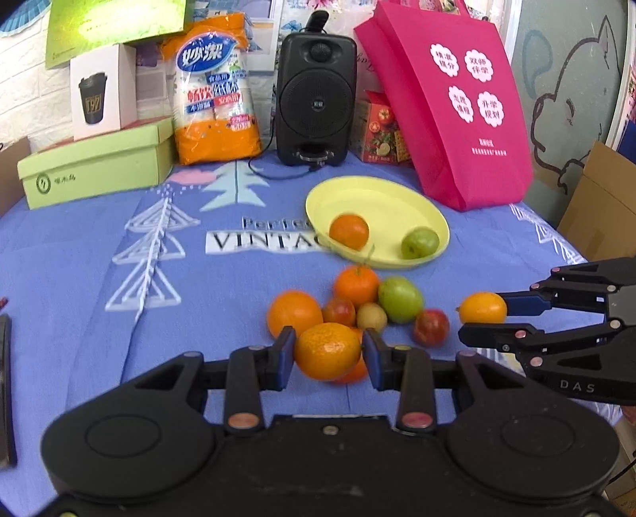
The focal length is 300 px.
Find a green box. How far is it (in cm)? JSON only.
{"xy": [95, 165], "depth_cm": 32.4}
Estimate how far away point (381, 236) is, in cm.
35.2
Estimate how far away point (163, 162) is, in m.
0.385
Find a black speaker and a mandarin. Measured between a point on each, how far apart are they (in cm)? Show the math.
Black speaker: pixel (316, 103), depth ≈ 41.8 cm
Mandarin: pixel (327, 351), depth ≈ 13.4 cm
Difference across the image ≈ 29.1 cm
Depth difference = 41.8 - 13.4 = 28.4 cm
Distance = √(difference across the image² + depth difference²) = √(29.1² + 28.4²) = 40.7 cm
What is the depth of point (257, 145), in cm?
47.6
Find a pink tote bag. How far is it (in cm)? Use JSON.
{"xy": [449, 107], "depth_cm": 41.6}
